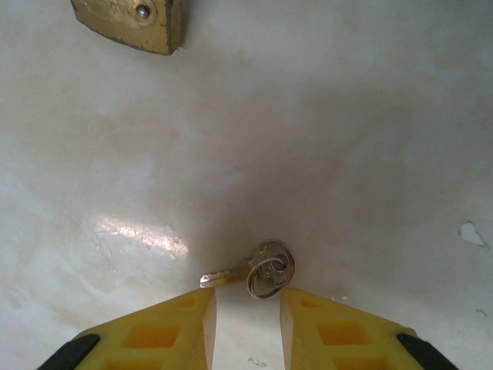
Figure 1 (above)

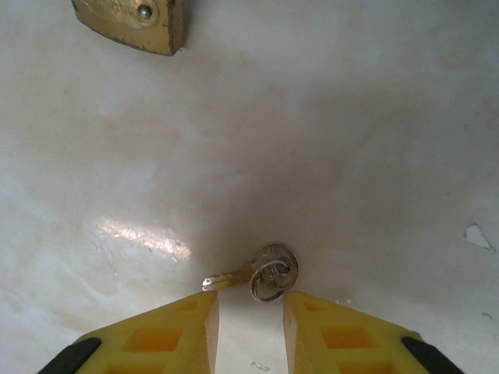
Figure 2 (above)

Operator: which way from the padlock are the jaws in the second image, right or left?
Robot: right
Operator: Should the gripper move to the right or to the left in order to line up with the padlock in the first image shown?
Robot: left
